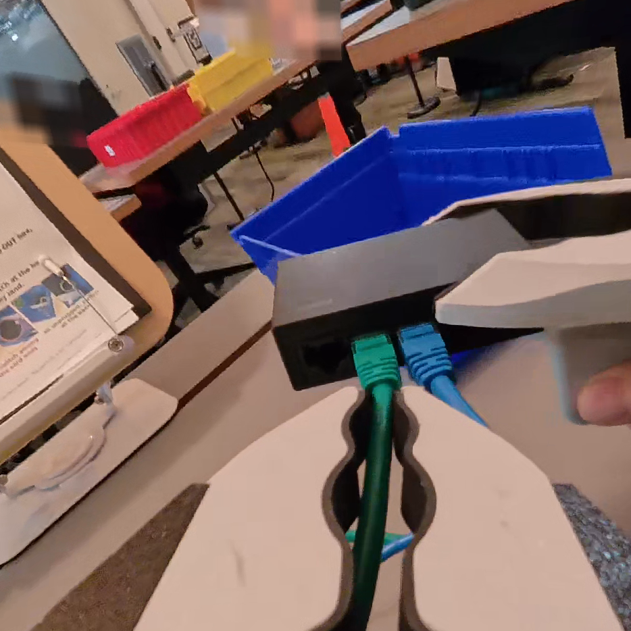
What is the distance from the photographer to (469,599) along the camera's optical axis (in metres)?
0.064

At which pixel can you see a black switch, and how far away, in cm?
(362, 282), 17.7 cm

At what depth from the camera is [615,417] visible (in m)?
0.154

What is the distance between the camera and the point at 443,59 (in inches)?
133.51

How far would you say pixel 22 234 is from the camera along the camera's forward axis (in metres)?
0.507

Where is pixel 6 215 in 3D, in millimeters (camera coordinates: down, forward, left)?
(-69, 508, 246)

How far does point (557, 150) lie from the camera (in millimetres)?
445

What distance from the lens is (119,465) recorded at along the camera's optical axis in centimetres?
53.4

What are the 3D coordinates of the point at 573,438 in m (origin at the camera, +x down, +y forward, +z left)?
(0.073, 0.295, -0.152)

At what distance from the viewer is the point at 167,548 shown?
0.078 metres

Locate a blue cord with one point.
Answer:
(432,363)

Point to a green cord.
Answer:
(380, 464)

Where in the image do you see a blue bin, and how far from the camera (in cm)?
[432,184], 60.8 cm

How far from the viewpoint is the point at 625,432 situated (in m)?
0.280
